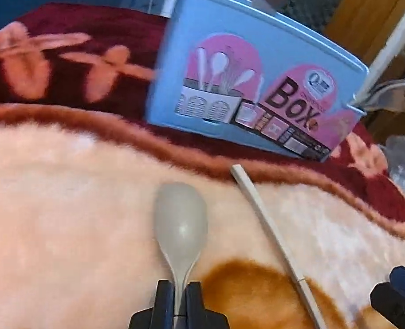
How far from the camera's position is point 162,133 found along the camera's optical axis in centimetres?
19.6

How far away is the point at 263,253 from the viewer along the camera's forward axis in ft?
0.504

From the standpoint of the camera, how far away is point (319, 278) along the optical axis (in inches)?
6.15

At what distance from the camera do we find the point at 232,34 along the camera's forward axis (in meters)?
0.161

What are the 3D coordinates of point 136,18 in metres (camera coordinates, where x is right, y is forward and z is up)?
(-0.097, 0.383, 0.238)

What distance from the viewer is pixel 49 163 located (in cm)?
14.2

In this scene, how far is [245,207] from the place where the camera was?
17.3cm

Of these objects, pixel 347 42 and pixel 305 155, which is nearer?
pixel 305 155

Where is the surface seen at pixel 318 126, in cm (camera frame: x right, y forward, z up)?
(10.1, 22.5, 3.7)

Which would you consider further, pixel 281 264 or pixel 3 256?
pixel 281 264

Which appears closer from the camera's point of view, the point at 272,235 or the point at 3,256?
the point at 3,256

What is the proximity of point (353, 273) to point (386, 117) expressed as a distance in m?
0.779

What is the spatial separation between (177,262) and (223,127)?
122 mm

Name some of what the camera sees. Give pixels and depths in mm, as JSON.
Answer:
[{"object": "chopstick", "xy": [286, 256], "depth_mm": 154}]

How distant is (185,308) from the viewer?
0.335ft

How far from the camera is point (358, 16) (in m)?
1.106

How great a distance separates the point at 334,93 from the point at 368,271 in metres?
0.144

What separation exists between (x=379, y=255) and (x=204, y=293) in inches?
6.92
